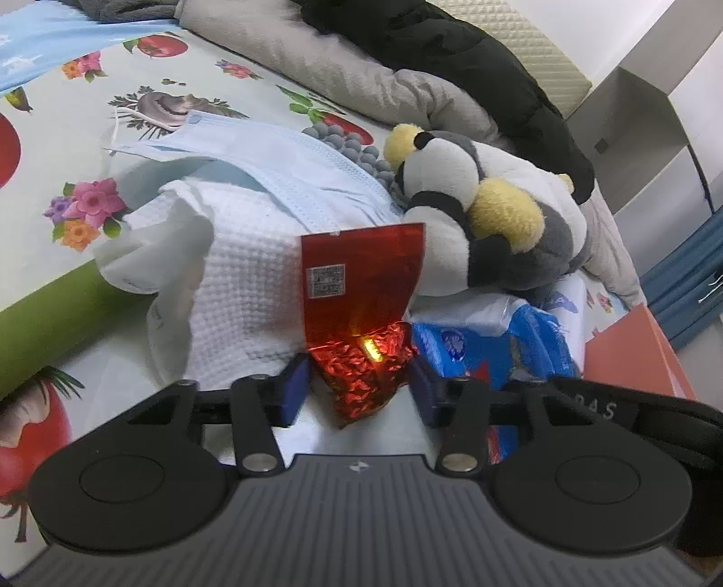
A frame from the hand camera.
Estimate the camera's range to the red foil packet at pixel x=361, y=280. Measured from the camera, the red foil packet at pixel x=361, y=280 is 14.0 cm away.
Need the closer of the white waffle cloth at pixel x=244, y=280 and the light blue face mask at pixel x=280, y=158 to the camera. Checking the white waffle cloth at pixel x=244, y=280 against the light blue face mask at pixel x=280, y=158, the one with less depth is the white waffle cloth.
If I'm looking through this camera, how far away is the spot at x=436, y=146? The camera sees the spot at x=436, y=146 at a depth of 20.3 cm.
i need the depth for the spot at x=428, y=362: The image puts the spot at x=428, y=362 at a depth of 13.0 cm.
